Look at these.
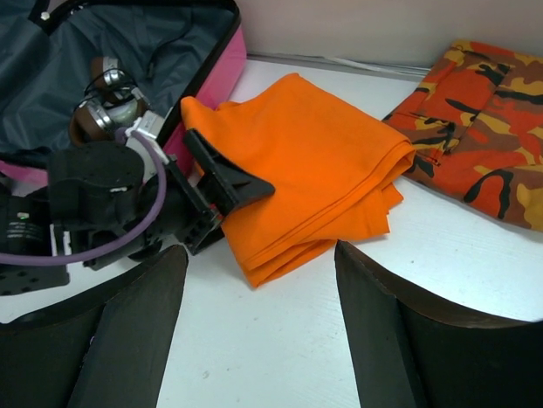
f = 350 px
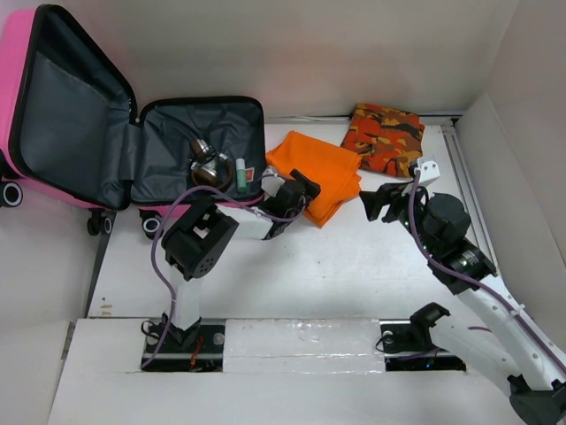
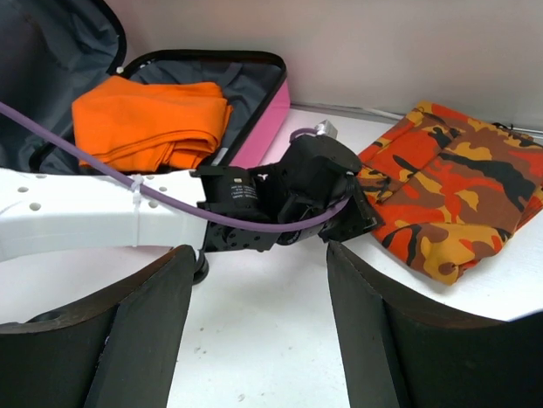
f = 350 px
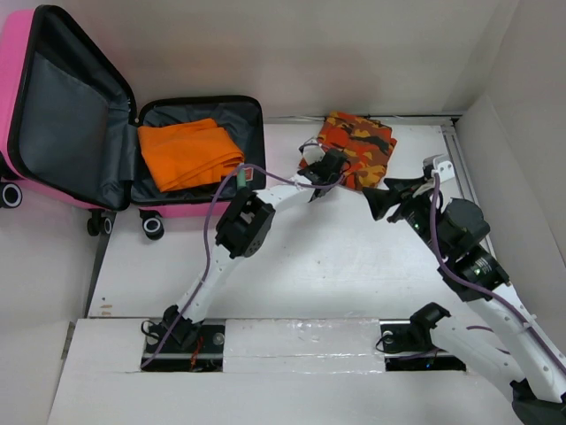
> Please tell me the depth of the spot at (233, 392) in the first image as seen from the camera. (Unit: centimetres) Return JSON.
{"value_cm": 37.7}
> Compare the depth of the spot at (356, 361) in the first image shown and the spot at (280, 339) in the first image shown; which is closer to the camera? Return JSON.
{"value": "spot at (356, 361) in the first image shown"}
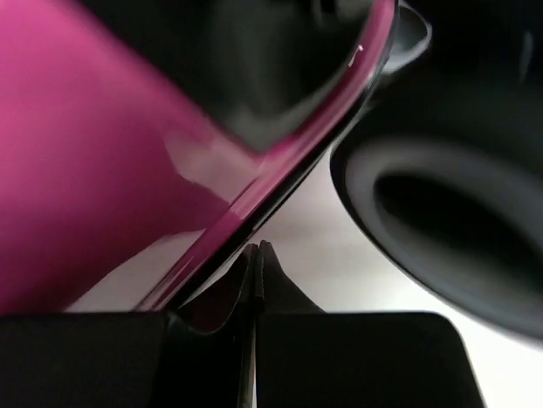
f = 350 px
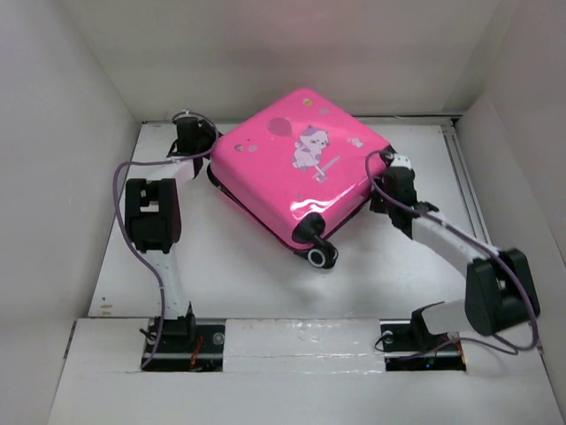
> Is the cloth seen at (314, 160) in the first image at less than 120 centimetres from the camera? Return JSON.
{"value": true}
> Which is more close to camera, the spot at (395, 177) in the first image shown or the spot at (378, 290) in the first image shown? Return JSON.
{"value": "spot at (378, 290) in the first image shown"}
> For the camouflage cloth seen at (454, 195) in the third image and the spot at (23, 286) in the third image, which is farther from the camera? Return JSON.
{"value": "spot at (23, 286) in the third image"}
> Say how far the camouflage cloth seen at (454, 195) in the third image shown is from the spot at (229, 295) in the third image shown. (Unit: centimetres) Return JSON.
{"value_cm": 35.8}
